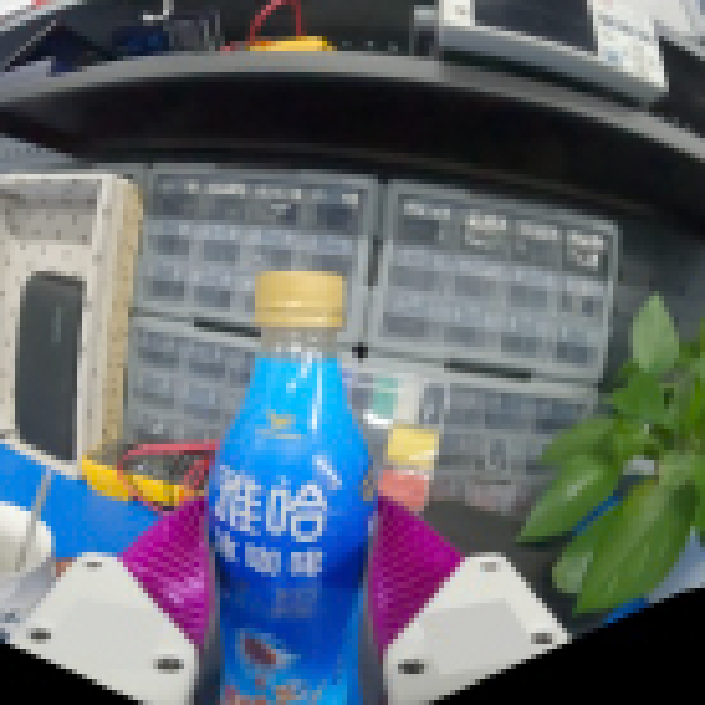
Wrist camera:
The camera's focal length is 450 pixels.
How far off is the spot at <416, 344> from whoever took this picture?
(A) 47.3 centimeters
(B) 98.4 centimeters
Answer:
(A)
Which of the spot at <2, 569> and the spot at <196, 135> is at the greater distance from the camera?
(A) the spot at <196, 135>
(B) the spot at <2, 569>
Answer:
(A)
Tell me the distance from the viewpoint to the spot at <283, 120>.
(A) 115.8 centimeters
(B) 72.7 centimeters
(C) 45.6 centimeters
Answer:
(C)
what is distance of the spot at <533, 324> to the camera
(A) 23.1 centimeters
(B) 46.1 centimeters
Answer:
(B)
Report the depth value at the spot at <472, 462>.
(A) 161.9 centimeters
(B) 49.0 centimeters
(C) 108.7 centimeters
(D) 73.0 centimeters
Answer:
(B)
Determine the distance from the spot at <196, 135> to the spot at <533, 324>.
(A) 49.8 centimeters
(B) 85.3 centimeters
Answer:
(A)
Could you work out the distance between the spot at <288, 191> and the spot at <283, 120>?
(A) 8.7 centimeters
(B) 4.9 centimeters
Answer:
(A)
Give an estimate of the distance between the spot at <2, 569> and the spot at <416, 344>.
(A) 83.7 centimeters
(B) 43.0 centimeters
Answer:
(B)
